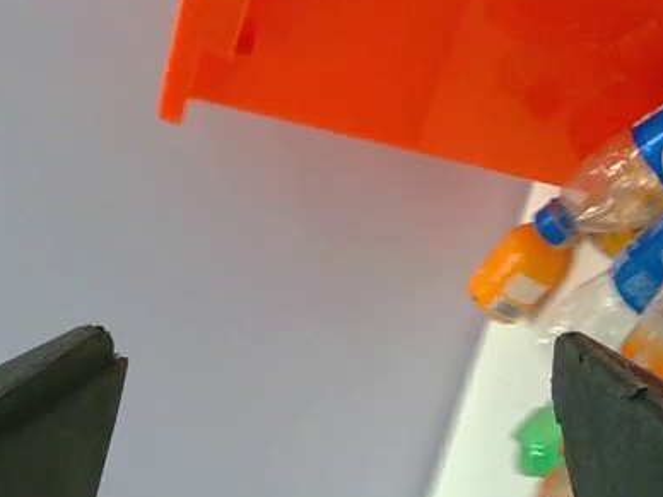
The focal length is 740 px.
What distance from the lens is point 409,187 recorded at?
30.23 inches

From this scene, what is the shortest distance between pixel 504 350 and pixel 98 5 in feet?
1.67

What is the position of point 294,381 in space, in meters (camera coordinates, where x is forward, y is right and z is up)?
(0.779, -0.038, -0.140)

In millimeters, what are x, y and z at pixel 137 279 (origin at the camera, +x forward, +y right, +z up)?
(731, -189, -30)

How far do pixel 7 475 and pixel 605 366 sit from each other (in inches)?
3.57

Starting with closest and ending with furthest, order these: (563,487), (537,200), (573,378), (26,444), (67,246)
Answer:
(26,444) < (573,378) < (563,487) < (67,246) < (537,200)

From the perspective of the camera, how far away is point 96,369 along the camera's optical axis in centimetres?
13.7

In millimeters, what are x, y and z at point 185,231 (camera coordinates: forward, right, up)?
(733, -143, 16)

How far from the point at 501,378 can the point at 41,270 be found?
1.505 ft

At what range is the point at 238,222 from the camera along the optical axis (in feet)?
2.43

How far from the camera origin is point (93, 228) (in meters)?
0.71

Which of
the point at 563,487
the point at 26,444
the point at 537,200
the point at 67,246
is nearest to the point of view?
the point at 26,444

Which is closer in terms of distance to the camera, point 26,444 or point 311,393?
point 26,444

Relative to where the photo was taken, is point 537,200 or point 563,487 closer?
point 563,487

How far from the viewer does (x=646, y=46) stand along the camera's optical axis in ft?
1.50

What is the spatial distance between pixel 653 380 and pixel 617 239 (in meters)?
0.45

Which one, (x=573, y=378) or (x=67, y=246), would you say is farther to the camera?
(x=67, y=246)

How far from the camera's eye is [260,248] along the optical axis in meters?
0.75

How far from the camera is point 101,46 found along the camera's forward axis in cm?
68.8

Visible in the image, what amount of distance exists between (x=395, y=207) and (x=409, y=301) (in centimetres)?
10.2

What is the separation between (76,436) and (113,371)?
2.1 centimetres

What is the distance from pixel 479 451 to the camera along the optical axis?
0.74 metres

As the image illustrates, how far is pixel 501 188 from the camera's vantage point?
78.6 centimetres
